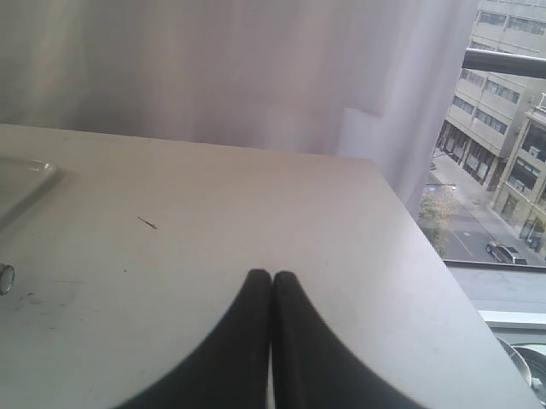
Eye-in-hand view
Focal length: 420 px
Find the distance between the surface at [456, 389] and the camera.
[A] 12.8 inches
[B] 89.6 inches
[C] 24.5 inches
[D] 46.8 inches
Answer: A
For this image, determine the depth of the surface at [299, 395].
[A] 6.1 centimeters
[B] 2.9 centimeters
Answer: A
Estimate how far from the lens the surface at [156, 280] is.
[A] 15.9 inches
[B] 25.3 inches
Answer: A
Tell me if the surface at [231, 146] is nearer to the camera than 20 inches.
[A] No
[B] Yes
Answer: A
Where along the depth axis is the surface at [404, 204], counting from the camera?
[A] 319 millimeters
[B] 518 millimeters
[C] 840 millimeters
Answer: C
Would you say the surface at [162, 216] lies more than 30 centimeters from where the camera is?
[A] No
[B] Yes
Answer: B
